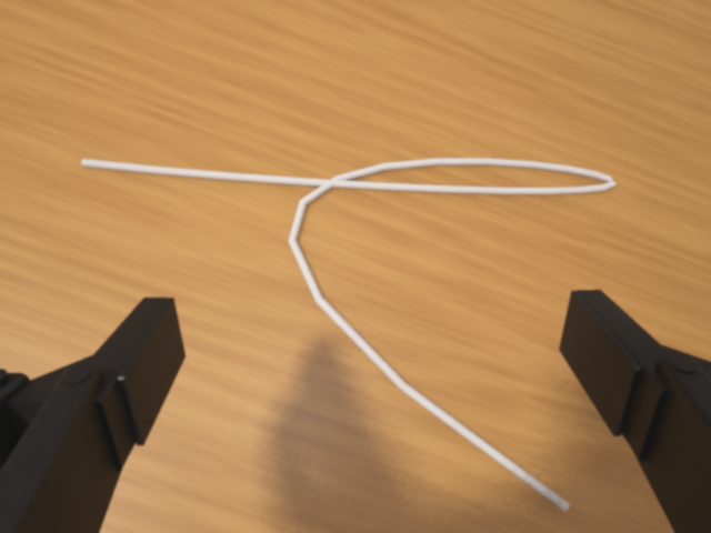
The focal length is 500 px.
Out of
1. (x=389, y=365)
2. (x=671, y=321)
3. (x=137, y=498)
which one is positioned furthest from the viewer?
(x=671, y=321)

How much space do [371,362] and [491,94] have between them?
157 mm

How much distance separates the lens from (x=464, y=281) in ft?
0.717

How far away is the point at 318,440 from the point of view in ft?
0.607

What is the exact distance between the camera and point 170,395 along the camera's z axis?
0.183 m

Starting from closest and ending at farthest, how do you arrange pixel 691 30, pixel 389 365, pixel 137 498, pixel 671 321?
pixel 137 498 → pixel 389 365 → pixel 671 321 → pixel 691 30

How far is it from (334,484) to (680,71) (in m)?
0.296

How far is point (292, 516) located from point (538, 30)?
0.279 m

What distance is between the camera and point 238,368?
0.625ft

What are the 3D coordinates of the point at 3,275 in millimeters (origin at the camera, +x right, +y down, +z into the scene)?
(-134, 4, 190)

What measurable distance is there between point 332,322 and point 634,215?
16.1cm

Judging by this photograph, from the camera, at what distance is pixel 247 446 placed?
181 millimetres

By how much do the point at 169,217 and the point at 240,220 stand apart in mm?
29

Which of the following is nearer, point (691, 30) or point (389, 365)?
point (389, 365)

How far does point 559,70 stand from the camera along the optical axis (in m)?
0.276

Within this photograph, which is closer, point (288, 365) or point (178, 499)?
point (178, 499)

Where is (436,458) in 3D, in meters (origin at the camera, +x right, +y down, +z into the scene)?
(0.031, 0.073, 0.189)

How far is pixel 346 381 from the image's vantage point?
0.639 feet

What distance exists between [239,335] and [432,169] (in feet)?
0.389

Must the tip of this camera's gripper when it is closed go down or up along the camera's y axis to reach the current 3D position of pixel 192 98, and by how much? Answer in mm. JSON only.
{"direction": "up", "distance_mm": 93}

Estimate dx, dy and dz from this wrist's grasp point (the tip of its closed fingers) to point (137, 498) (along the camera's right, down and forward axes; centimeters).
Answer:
(-7.9, 6.4, 4.3)

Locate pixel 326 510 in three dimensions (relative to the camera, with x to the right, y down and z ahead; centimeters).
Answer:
(-1.0, 8.6, 17.7)

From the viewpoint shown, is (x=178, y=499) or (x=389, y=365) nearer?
(x=178, y=499)

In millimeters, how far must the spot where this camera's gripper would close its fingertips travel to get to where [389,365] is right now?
76

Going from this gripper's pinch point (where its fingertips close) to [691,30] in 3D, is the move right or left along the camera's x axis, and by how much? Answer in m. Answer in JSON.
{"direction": "right", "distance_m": 0.202}

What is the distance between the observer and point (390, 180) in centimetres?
23.2

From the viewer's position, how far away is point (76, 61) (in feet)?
0.757
